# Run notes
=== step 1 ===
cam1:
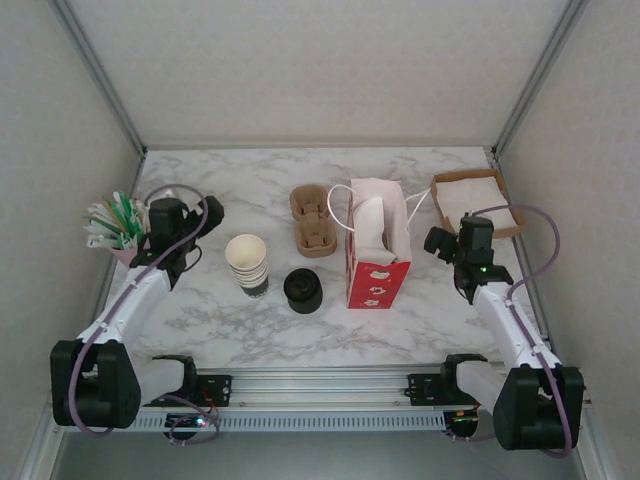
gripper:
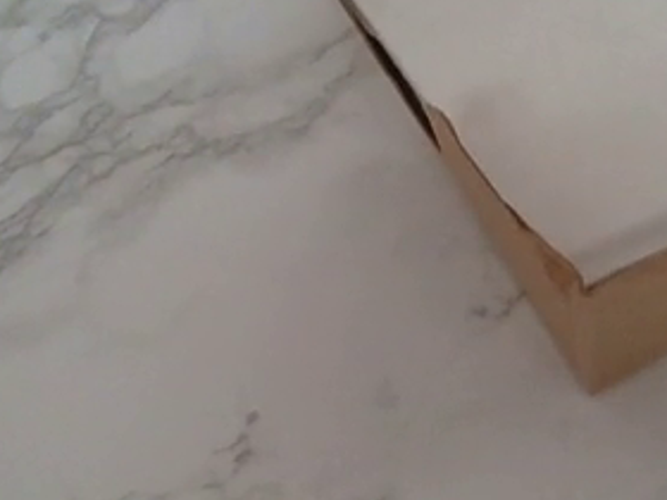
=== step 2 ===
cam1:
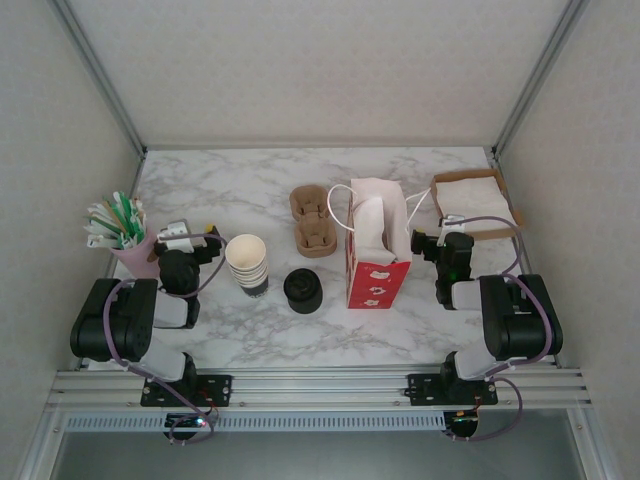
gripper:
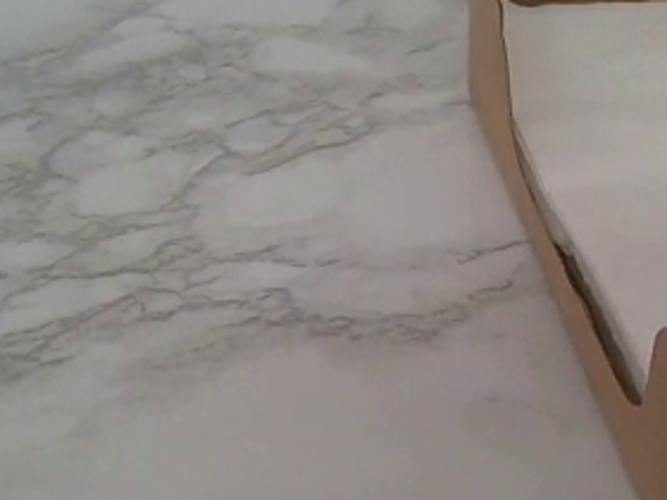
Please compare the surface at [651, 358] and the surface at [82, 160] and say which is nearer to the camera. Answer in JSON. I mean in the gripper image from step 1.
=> {"estimate": "surface at [651, 358]"}
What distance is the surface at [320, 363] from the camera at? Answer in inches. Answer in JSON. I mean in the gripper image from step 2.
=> {"estimate_in": 8.3}
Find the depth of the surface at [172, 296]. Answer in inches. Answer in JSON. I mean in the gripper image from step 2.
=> {"estimate_in": 9.1}
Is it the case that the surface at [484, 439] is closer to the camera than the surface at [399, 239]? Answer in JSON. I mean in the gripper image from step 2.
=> {"estimate": true}
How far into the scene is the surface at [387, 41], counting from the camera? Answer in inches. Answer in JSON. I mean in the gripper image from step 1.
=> {"estimate_in": 10.1}
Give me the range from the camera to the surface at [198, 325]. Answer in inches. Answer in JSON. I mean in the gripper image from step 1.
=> {"estimate_in": 10.5}
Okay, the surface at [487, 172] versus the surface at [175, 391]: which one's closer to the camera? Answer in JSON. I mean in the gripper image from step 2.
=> {"estimate": "surface at [175, 391]"}
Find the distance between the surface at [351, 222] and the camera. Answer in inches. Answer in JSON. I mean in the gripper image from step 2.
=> {"estimate_in": 9.6}
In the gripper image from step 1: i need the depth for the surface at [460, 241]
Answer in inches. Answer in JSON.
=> {"estimate_in": 10.0}
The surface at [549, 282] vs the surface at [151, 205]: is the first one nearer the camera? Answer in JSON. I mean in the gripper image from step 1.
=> {"estimate": true}
